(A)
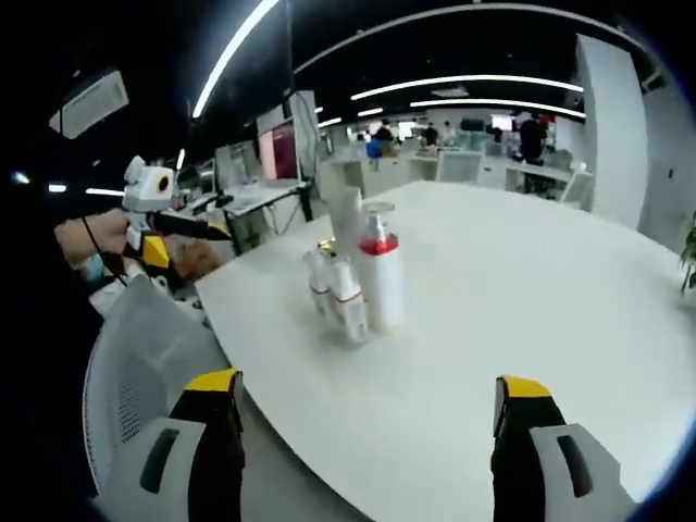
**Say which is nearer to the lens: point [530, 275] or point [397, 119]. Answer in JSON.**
{"answer": "point [530, 275]"}

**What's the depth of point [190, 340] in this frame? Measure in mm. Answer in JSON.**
{"answer_mm": 264}

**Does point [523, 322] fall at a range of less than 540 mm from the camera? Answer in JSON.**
{"answer": true}

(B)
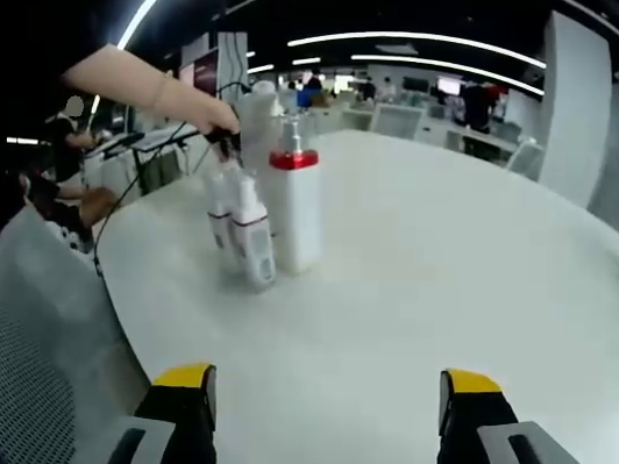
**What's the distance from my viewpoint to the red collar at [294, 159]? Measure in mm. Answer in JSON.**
{"answer_mm": 203}

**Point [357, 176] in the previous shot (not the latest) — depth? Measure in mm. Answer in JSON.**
{"answer_mm": 3519}

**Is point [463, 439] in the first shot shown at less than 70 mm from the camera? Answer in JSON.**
{"answer": false}

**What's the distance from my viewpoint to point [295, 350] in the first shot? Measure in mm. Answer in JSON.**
{"answer_mm": 289}

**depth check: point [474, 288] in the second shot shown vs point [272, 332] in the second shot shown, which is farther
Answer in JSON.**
{"answer": "point [474, 288] in the second shot shown"}

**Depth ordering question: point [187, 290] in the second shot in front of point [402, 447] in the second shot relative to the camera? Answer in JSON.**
{"answer": false}

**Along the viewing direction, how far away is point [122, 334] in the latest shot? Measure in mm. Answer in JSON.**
{"answer_mm": 195}

